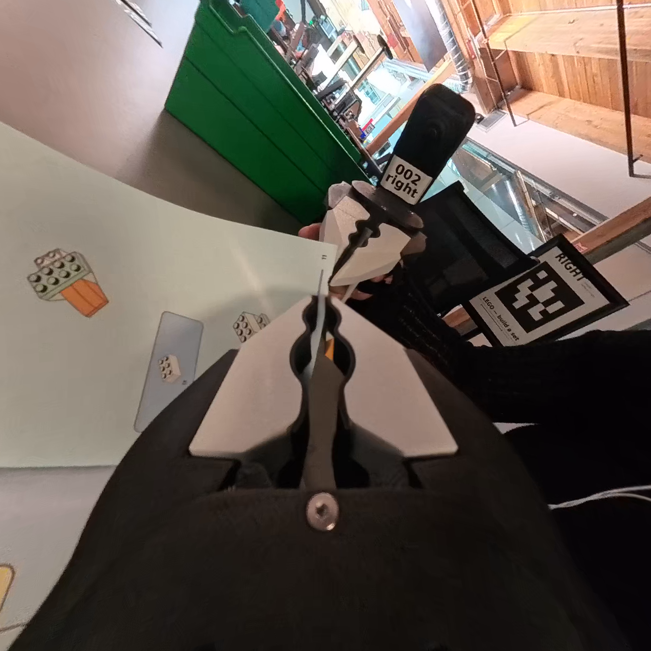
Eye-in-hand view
**Estimate how far from the lens pixel (361, 175) is.
Options: 16.0 cm | 69.0 cm | 33.2 cm | 143.1 cm**
33.2 cm

**What's the spatial distance between pixel (83, 440) and pixel (44, 226)?
Options: 5.7 cm | 8.8 cm | 20.3 cm | 13.3 cm**
8.8 cm

**Can you tell how far pixel (224, 303) is from the camera?
Options: 41.2 cm | 14.8 cm | 68.9 cm | 24.7 cm**
14.8 cm

**Estimate the distance from the camera to pixel (401, 161).
Options: 23.6 cm | 13.1 cm | 77.0 cm | 42.6 cm**
23.6 cm

